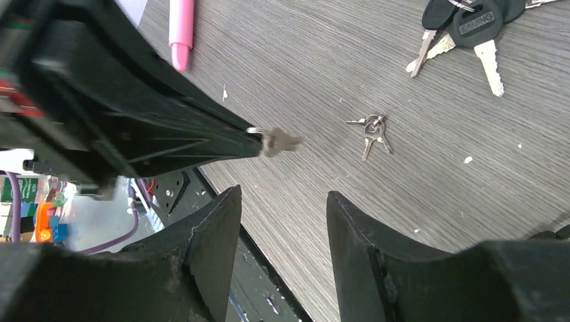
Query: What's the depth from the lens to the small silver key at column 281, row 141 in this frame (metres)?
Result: 0.201 metres
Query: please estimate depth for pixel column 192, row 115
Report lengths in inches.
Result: 6.2 inches
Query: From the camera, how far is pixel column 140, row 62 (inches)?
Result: 5.5 inches
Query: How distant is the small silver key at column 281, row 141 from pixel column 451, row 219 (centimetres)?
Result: 13.1 centimetres
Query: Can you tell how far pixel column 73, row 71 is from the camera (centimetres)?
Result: 10.5 centimetres
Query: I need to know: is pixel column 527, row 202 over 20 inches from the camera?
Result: no
